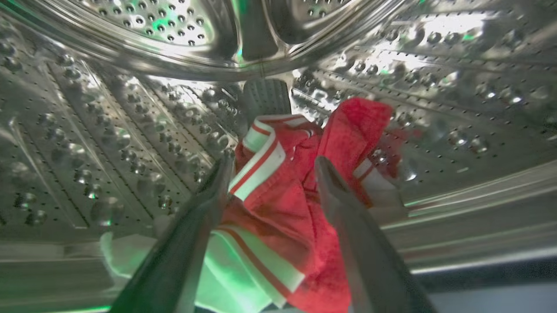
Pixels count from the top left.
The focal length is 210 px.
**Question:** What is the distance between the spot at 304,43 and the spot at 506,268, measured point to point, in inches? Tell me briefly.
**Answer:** 12.8 inches or so.

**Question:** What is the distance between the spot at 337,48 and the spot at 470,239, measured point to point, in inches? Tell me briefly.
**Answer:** 11.6 inches or so.

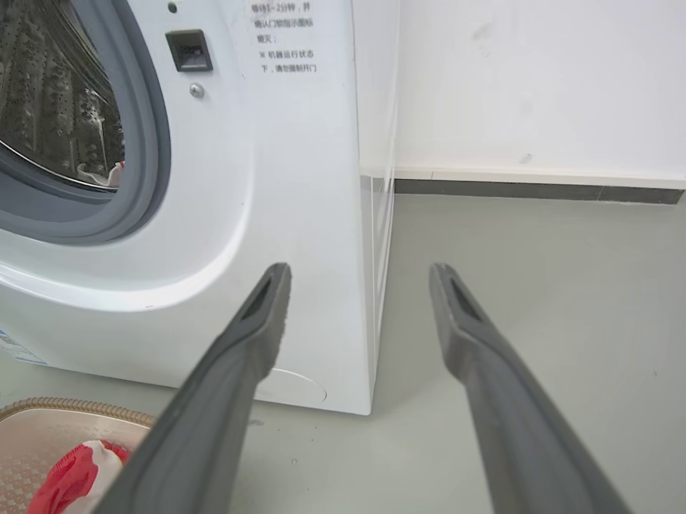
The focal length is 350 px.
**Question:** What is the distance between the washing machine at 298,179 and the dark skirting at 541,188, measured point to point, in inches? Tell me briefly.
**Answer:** 30.8 inches or so.

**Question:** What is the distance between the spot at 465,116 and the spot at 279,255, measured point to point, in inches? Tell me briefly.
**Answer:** 25.2 inches or so.

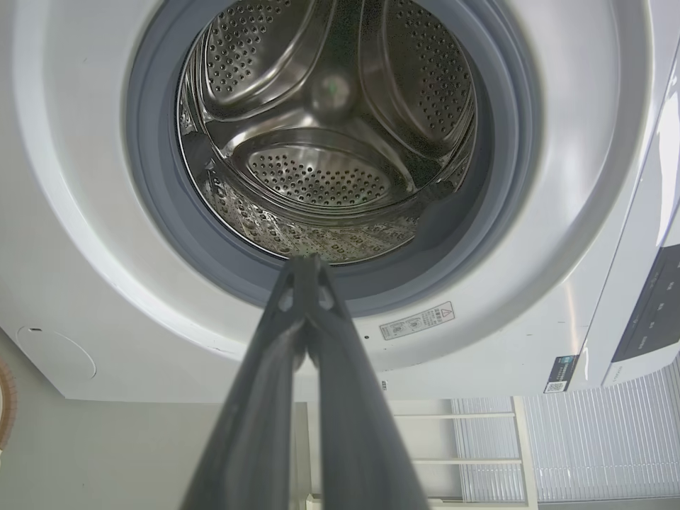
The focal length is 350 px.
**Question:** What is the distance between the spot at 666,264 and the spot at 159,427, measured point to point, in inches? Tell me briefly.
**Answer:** 35.6 inches or so.

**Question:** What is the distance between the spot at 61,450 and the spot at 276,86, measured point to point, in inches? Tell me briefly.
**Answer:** 27.7 inches or so.

